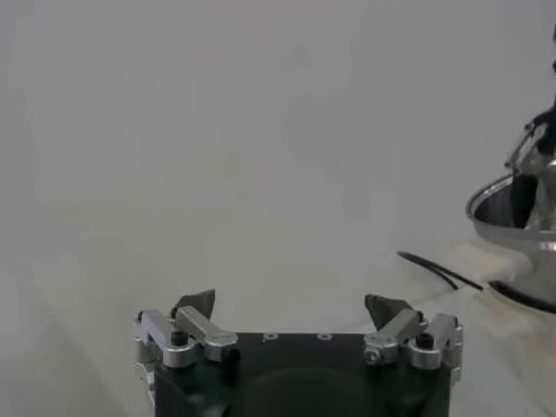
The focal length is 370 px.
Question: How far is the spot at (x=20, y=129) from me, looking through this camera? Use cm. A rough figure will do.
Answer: 60 cm.

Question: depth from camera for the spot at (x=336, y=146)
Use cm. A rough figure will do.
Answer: 64 cm.

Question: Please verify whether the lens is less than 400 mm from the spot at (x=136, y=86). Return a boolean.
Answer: False

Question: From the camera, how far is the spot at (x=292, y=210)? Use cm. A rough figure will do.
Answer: 66 cm.

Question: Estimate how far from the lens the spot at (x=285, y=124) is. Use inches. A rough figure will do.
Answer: 25 in.

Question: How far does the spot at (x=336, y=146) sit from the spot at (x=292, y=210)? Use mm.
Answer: 133 mm.

